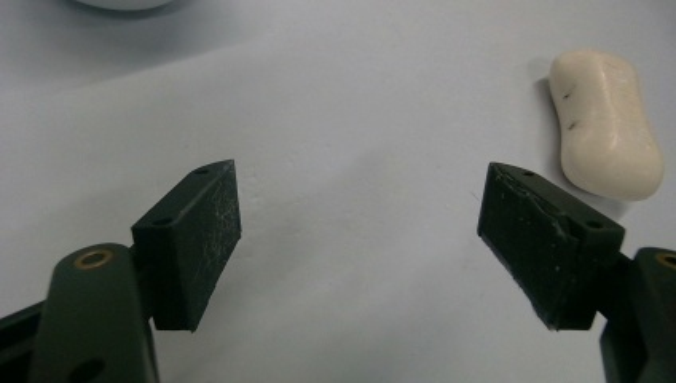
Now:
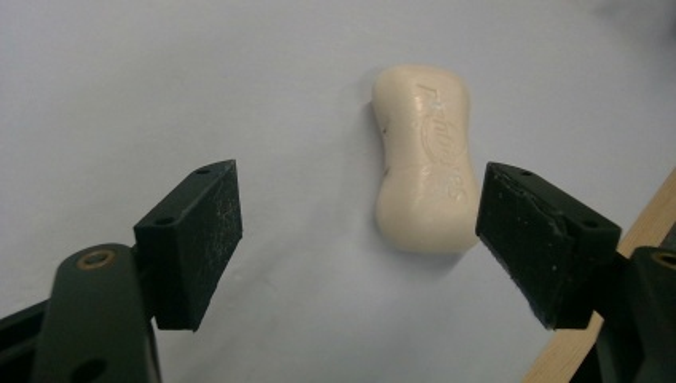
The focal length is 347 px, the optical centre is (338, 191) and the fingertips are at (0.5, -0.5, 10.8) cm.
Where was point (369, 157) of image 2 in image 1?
[545, 118]
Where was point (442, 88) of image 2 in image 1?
[622, 67]
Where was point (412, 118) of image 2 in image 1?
[600, 84]
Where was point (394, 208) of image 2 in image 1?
[591, 149]
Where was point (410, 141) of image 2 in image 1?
[600, 100]
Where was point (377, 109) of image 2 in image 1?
[555, 81]
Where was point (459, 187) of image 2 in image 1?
[646, 140]
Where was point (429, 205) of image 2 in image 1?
[624, 149]
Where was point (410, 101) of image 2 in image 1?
[598, 71]
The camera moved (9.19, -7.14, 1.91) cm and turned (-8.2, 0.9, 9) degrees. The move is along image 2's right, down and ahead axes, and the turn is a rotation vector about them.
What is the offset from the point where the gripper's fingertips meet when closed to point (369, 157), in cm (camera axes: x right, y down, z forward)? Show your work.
In image 1: (545, 118)
Lens distortion: small
Without the rotation = (545, 118) rotated by (8.2, -0.9, -9) degrees = (529, 32)
Disparity in x = 529 - 369 = 160 px
Pixels from centre = 529 - 338 = 191 px
Depth = (focal length * move right - pixels from centre * move ahead) / disparity = (347 * 9.19 - 191 * 1.91) / 160 = (3188.93 - 364.81) / 160 = 2824.12 / 160 = 17.7 cm
Right of the camera = (x - centre x) * depth / focal length = (369 - 338) * 17.7 / 347 = 1.6 cm
Down from the camera = (y - centre y) * depth / focal length = (157 - 191) * 17.7 / 347 = -1.7 cm
From the fingertips = (right, down, depth) - fingertips = (1.6, -1.7, 17.7) - (0.5, -0.5, 10.8) = (1.1, -1.2, 6.9) cm
Between the fingers? no
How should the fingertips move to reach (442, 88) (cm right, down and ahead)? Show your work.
In image 1: (622, 67)
Lens distortion: small
Without the rotation = (622, 67) rotated by (8.2, -0.9, -9) degrees = (605, -37)
Disparity in x = 605 - 442 = 163 px
Pixels from centre = 605 - 338 = 267 px
Depth = (focal length * move right - pixels from centre * move ahead) / disparity = (347 * 9.19 - 267 * 1.91) / 163 = (3188.93 - 509.97) / 163 = 2678.96 / 163 = 16.4 cm
Right of the camera = (x - centre x) * depth / focal length = (442 - 338) * 16.4 / 347 = 4.9 cm
Down from the camera = (y - centre y) * depth / focal length = (88 - 191) * 16.4 / 347 = -4.9 cm
From the fingertips = (right, down, depth) - fingertips = (4.9, -4.9, 16.4) - (0.5, -0.5, 10.8) = (4.4, -4.4, 5.6) cm
Between the fingers? no
